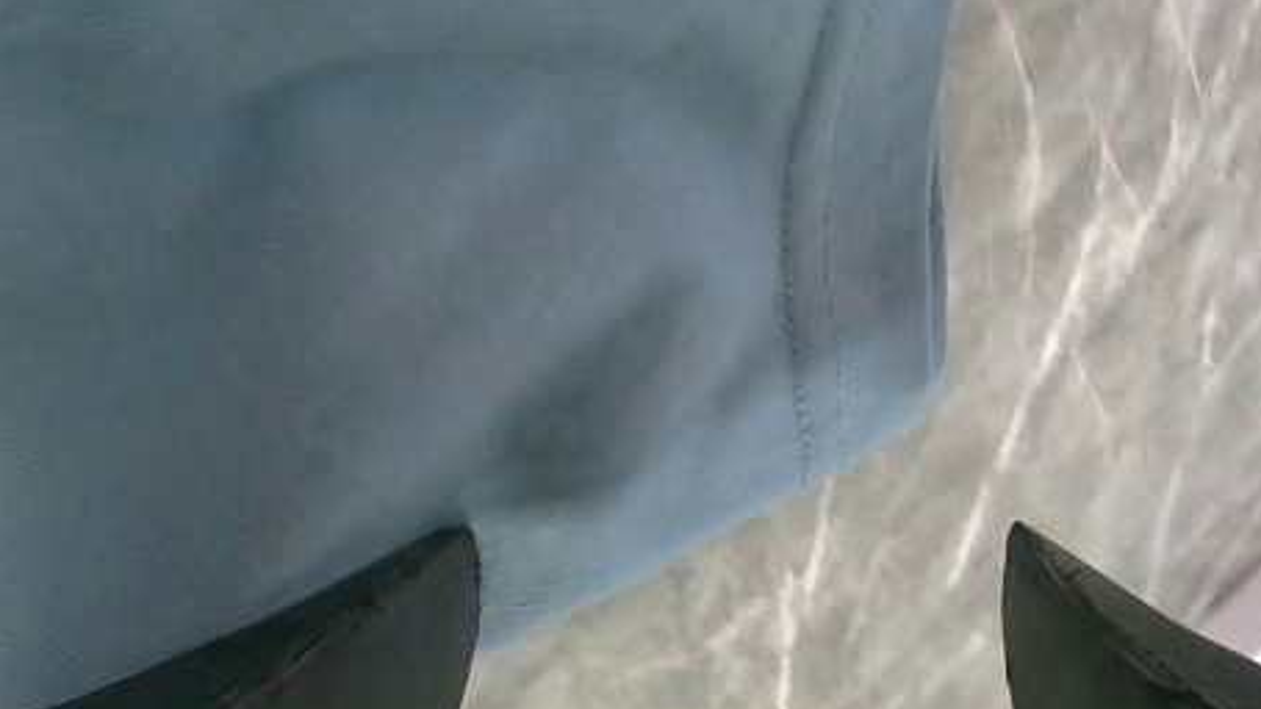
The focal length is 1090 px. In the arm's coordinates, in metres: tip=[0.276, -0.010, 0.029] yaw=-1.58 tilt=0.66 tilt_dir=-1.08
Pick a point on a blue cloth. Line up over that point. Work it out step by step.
Blue cloth: pixel (381, 153)
Going straight down, the gripper lands at: (662, 490)
Error right in the image ≈ -0.032 m
Error up in the image ≈ 0.059 m
Image right, in the arm's axes = (cos(yaw), sin(yaw)) = (cos(-1.58), sin(-1.58)) = (-0.009, -1.000)
Image up, in the arm's axes = (-sin(yaw), cos(yaw)) = (1.000, -0.009)
Move = error right · image right + error up · image up = -0.032 · (-0.009, -1.000) + 0.059 · (1.000, -0.009) = (0.059, 0.031) m
New position = tip + move = (0.276, -0.010) + (0.059, 0.031) = (0.335, 0.021) m
Distance to move = √(0.059² + 0.031²) = 0.067 m
Already lined up (within 0.02 m)? 0.067 ≥ 0.02, so no
